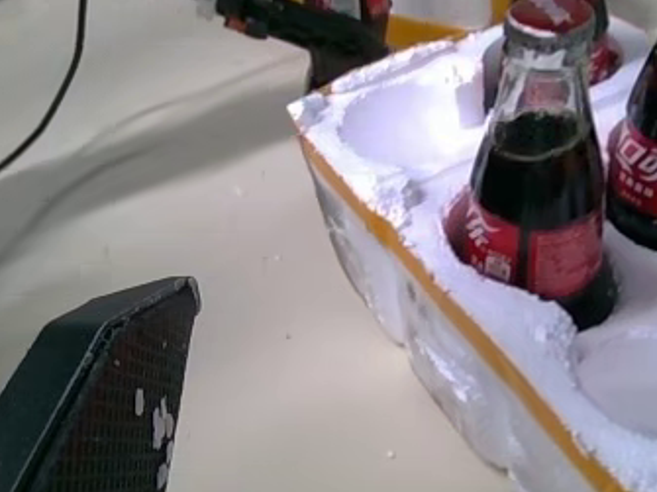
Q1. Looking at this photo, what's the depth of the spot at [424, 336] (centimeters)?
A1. About 32.0 cm.

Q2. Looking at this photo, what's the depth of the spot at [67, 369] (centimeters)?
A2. About 7.1 cm.

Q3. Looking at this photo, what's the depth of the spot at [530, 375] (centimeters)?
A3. About 23.8 cm.

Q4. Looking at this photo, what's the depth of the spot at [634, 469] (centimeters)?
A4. About 21.0 cm.

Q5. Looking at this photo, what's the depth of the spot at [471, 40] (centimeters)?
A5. About 39.6 cm.

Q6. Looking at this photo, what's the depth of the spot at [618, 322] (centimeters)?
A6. About 29.5 cm.

